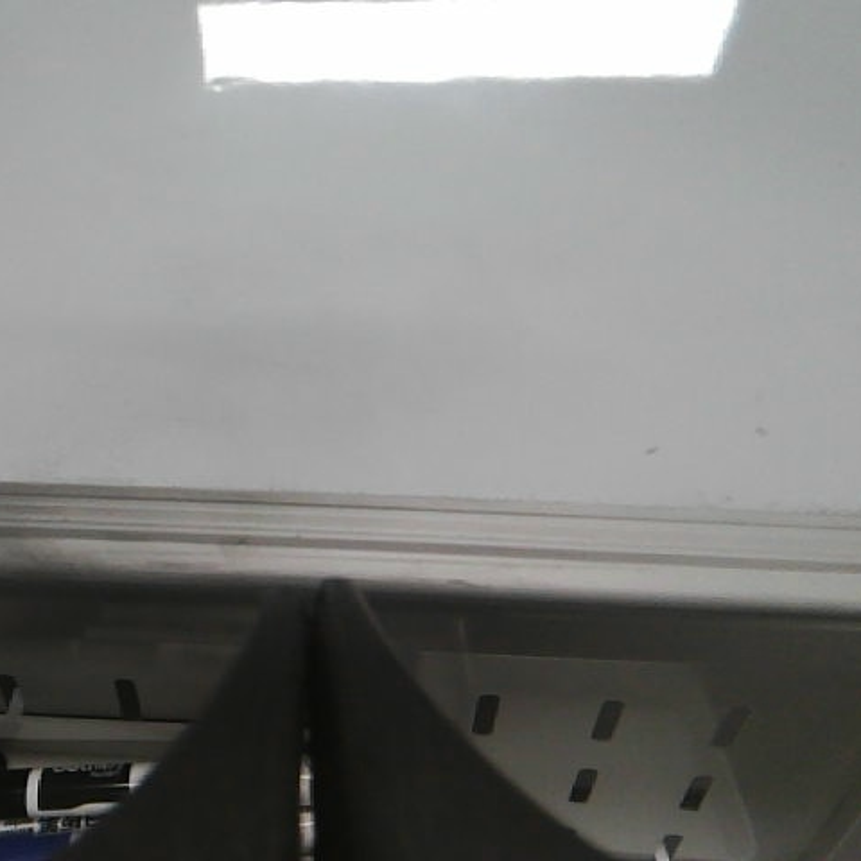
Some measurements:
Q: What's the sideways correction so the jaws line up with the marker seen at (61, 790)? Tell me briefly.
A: 8.3 cm to the left or so.
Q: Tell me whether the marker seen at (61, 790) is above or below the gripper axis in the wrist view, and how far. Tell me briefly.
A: Just 14.9 cm down.
